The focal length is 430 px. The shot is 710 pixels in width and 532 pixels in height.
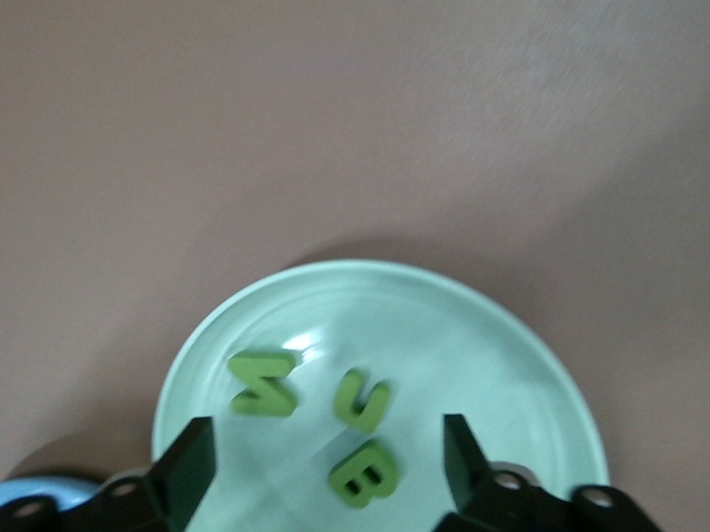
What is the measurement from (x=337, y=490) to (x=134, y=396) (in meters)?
0.119

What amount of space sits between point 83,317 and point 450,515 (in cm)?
21.6

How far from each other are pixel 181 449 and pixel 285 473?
0.357 ft

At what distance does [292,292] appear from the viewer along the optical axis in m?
0.195

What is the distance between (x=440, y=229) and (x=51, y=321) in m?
0.210

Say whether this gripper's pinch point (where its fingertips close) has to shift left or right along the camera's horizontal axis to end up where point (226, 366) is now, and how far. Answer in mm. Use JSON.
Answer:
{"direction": "left", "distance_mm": 53}

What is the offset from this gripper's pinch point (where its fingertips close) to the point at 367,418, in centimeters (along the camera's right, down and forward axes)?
(1.6, 1.3, 4.2)

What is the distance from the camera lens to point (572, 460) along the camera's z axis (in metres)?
0.191

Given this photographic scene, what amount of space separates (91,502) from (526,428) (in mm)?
173

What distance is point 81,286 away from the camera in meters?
0.223

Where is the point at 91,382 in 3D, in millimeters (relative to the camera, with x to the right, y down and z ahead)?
(-144, 63, 231)

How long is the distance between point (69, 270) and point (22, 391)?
0.076m

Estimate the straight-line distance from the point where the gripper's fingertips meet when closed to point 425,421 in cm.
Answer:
6.4

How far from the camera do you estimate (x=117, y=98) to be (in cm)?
20.5

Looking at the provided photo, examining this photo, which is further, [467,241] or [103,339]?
[103,339]

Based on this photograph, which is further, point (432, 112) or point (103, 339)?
point (103, 339)

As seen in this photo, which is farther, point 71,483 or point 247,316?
point 71,483

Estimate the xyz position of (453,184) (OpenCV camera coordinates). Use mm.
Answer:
(43, -37, 192)

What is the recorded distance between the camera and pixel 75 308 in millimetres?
225

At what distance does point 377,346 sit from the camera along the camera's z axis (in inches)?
8.07

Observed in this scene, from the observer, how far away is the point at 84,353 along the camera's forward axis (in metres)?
0.229

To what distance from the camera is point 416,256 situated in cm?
20.0

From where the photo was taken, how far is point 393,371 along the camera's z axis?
0.677ft

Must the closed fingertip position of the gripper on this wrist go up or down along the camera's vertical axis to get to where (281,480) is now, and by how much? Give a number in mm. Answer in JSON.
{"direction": "down", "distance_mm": 50}

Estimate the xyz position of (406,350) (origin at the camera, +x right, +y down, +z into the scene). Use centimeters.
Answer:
(2.3, 3.9, 20.4)
